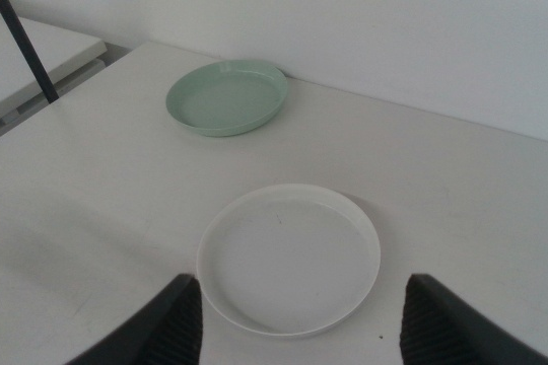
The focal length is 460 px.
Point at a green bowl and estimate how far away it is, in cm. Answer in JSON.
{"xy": [225, 97], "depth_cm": 70.8}
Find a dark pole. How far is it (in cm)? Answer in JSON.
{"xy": [29, 55], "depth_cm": 71.4}
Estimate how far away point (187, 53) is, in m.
0.84
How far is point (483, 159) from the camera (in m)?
0.56
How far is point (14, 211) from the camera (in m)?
0.58
